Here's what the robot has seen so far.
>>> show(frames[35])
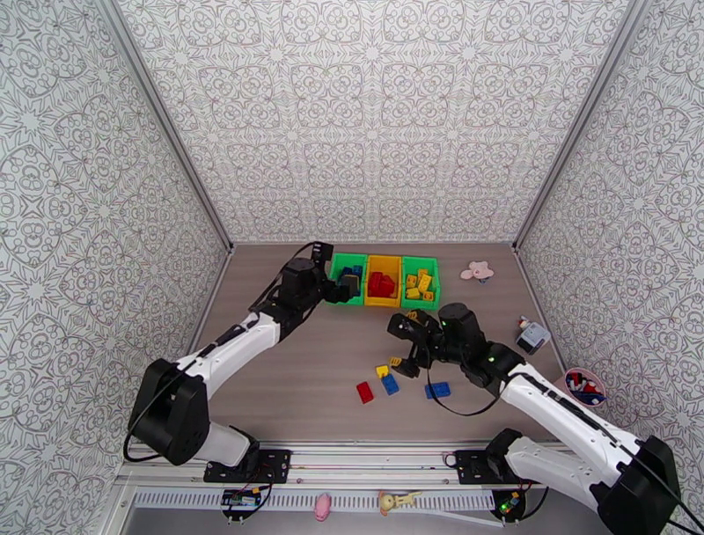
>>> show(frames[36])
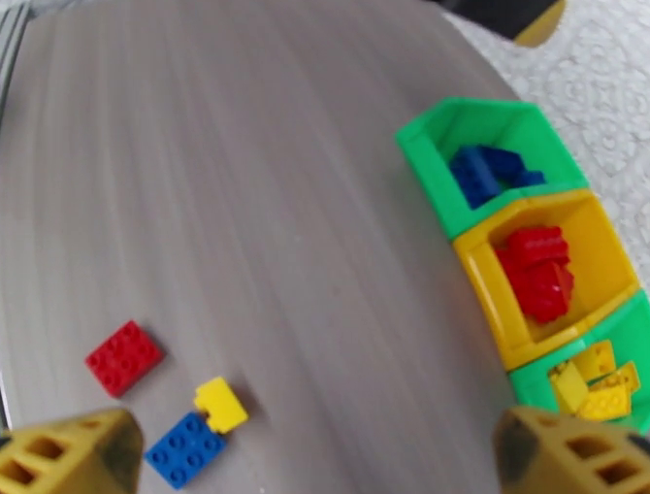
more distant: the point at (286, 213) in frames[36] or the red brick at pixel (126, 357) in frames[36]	point at (286, 213) in frames[36]
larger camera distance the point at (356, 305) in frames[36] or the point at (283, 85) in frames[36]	point at (283, 85) in frames[36]
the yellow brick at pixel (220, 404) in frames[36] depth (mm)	229
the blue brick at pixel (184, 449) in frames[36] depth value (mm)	218
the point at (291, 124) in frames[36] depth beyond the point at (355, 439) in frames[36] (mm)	126
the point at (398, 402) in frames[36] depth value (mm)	286
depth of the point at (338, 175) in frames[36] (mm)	375
